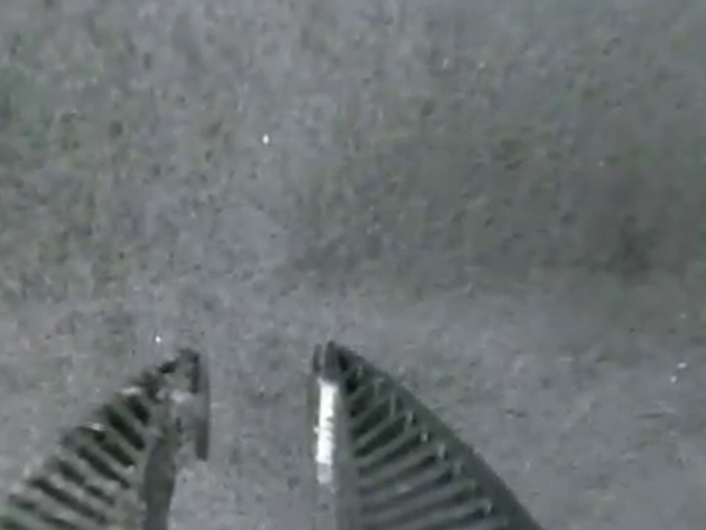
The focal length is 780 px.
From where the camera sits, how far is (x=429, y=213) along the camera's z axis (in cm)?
13.2

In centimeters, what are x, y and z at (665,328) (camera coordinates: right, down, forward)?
(5.4, 1.1, 14.3)

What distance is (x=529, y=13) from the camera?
0.118 m

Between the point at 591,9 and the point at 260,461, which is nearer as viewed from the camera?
the point at 591,9

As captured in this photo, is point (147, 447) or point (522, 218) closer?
point (147, 447)

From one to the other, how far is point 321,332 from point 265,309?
0.011 meters

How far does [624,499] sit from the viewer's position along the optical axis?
16.1 centimetres

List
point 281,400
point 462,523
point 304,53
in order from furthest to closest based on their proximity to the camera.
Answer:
point 281,400, point 304,53, point 462,523

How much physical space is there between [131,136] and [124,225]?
0.052ft

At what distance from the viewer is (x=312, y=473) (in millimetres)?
156

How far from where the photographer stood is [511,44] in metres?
0.120

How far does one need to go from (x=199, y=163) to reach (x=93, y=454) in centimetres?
4.9

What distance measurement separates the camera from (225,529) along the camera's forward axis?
0.536 ft

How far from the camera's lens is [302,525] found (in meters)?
0.163

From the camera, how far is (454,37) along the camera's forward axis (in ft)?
0.390

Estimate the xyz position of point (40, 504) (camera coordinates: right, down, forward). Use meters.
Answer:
(-0.038, 0.029, 0.093)

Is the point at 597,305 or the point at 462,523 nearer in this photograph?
the point at 462,523

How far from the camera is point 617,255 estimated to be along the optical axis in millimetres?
136

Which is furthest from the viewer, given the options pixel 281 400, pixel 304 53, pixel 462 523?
pixel 281 400

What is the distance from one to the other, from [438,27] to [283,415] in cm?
7.6

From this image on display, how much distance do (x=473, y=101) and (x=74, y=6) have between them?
0.062 m

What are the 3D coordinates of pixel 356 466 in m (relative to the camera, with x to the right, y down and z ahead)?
(0.000, 0.028, 0.107)

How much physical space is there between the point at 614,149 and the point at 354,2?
0.153 feet
